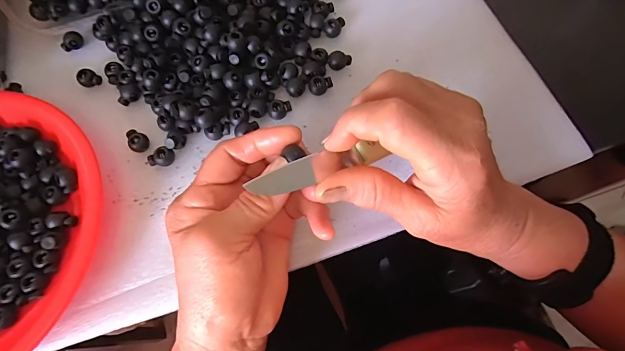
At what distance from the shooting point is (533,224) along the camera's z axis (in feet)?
0.757

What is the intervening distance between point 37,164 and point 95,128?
5.1cm

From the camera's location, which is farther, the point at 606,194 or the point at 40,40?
the point at 606,194

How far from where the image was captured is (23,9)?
1.076 ft

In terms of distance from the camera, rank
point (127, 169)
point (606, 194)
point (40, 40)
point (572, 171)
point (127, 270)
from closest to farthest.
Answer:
point (127, 270) → point (127, 169) → point (40, 40) → point (606, 194) → point (572, 171)

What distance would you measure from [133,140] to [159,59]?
7.2cm

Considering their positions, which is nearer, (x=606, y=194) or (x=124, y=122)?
(x=124, y=122)

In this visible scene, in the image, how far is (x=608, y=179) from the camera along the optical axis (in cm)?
108.2

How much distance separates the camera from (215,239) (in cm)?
19.6

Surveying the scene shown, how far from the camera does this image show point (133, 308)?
256 millimetres

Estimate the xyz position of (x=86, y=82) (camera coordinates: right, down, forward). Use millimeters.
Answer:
(-195, -80, 320)

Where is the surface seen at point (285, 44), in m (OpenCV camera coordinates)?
(-0.023, -0.112, 0.317)

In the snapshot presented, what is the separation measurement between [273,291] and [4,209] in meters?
0.204

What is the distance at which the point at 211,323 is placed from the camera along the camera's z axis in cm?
20.1

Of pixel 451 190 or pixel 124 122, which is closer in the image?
pixel 451 190

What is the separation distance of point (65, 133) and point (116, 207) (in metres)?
0.070

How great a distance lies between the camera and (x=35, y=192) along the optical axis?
0.279m

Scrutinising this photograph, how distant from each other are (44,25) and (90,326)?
10.52 inches

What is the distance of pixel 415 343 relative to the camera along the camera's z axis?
355mm

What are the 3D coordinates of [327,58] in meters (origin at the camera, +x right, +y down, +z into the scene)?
(0.013, -0.098, 0.310)

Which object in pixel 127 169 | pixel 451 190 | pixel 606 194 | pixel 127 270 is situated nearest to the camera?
pixel 451 190

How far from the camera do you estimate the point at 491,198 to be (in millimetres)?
201

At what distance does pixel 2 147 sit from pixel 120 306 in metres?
0.153
